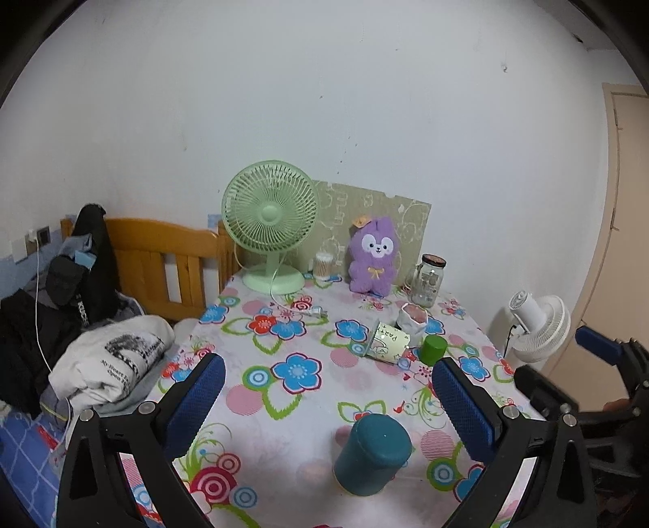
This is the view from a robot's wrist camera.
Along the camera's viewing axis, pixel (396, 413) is 33.9 cm out.
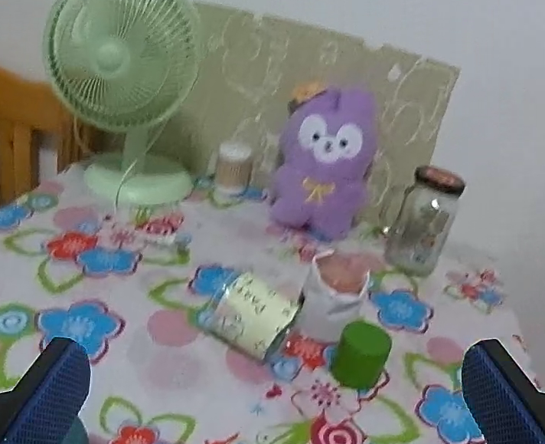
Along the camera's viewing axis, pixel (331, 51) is 68.7 cm out.
